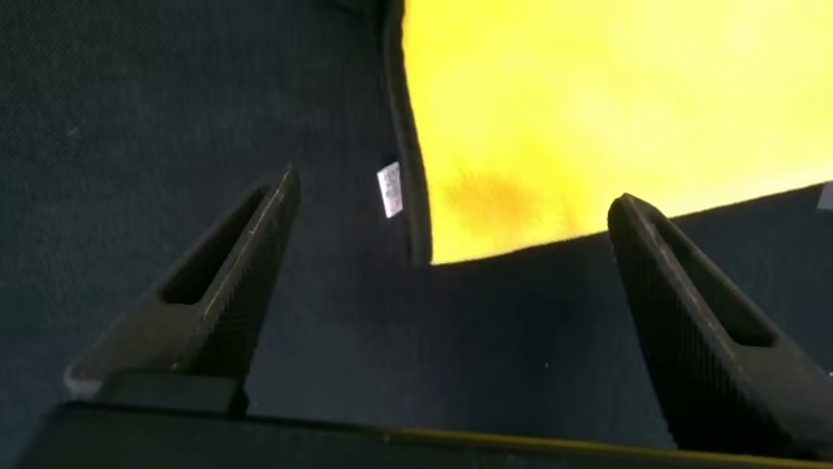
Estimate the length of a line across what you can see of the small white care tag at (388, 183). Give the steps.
Real size ≈ 2.4 cm
Edge pixels: (387, 165), (392, 214)
Apparent size = √((392 - 387)² + (214 - 165)²) = 49 px
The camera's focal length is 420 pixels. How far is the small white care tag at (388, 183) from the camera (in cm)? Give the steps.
Distance = focal length × real size / apparent size = 420 × 2.4 / 49 = 20.6 cm
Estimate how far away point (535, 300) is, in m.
0.229
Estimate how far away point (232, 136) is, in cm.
19.0
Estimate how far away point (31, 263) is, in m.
0.188
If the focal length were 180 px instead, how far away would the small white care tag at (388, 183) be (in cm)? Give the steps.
Distance = focal length × real size / apparent size = 180 × 2.4 / 49 = 8.8 cm
